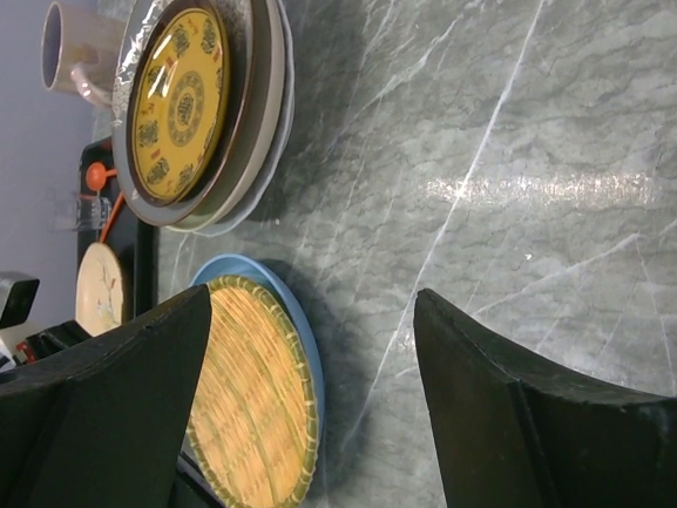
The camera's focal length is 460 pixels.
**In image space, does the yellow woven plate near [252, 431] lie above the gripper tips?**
no

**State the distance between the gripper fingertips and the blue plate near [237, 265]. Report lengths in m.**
around 0.240 m

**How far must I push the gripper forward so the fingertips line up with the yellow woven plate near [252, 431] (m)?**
around 0.030 m

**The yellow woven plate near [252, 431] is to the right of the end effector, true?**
no

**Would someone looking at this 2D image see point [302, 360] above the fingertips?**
no

